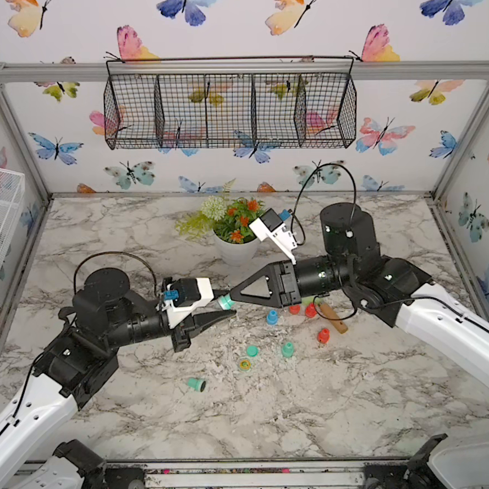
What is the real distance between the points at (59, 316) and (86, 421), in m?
0.400
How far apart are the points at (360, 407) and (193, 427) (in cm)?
34.3
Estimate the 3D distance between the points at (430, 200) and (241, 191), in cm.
56.9
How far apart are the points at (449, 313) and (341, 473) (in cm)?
45.5
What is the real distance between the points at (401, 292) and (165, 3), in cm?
73.6
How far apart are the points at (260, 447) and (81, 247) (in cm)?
67.1
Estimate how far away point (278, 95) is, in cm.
98.6
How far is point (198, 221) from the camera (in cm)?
98.3
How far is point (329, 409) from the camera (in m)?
0.850
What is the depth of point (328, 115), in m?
1.021
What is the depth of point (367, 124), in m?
1.097
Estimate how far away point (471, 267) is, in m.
1.125
